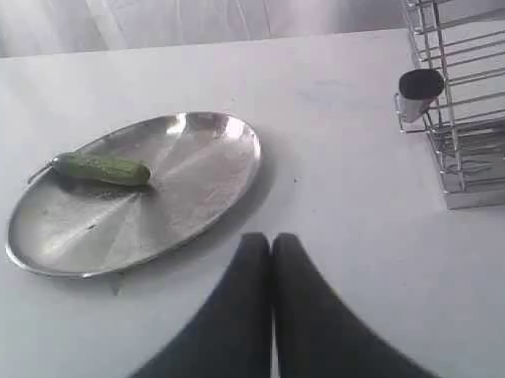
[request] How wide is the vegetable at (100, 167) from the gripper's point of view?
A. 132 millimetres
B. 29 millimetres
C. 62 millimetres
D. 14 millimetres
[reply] B. 29 millimetres
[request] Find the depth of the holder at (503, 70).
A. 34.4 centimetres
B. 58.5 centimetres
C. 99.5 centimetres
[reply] B. 58.5 centimetres
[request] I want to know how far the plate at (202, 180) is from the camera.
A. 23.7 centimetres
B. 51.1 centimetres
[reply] B. 51.1 centimetres
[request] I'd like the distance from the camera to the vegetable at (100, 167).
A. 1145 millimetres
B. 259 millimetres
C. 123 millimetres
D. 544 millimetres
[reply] D. 544 millimetres
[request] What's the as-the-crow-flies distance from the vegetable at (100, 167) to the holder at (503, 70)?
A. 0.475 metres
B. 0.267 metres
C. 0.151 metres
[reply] A. 0.475 metres
